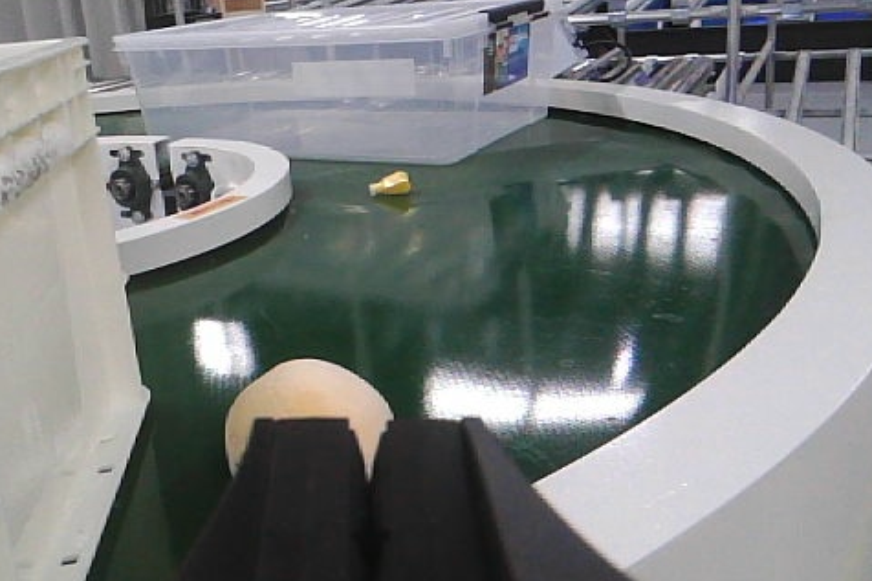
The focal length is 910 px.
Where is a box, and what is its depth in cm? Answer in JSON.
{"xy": [391, 81], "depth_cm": 123.8}
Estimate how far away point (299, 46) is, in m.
1.301
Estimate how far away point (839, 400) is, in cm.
37.6
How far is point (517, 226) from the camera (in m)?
0.863
